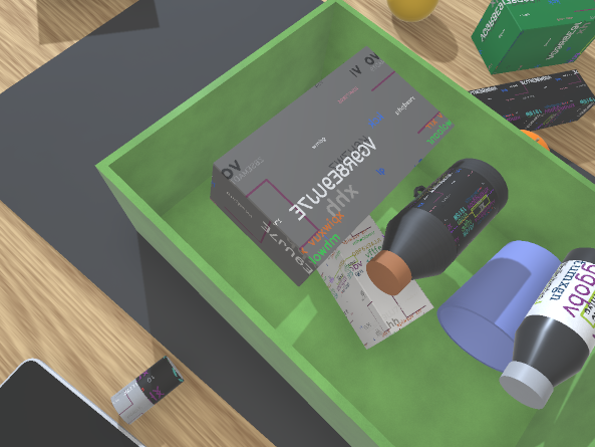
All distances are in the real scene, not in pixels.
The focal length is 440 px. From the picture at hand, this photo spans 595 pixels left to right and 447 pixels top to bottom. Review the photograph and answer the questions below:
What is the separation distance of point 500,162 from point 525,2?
0.786 ft

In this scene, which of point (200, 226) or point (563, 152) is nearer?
point (200, 226)

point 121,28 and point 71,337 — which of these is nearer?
point 71,337

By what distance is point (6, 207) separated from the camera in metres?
0.42

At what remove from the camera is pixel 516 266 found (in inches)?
14.36

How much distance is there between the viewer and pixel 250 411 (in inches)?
14.58

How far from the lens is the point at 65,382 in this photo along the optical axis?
0.36m

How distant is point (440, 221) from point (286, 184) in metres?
0.11

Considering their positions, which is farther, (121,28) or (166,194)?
(121,28)

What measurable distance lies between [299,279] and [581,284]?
0.655 ft

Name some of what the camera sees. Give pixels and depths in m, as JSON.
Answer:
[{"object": "box", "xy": [326, 162], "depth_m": 0.309}, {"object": "bottle", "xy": [437, 225], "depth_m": 0.307}, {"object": "cup", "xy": [498, 301], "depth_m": 0.344}]

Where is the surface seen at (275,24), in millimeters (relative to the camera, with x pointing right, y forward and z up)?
(-27, 543, 245)

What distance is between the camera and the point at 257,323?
280 millimetres

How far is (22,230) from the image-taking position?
416 millimetres

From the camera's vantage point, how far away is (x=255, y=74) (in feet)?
1.25

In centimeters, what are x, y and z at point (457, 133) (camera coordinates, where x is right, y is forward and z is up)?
(14.6, 40.2, 8.3)

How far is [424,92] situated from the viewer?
397mm

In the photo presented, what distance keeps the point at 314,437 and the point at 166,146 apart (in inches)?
10.43
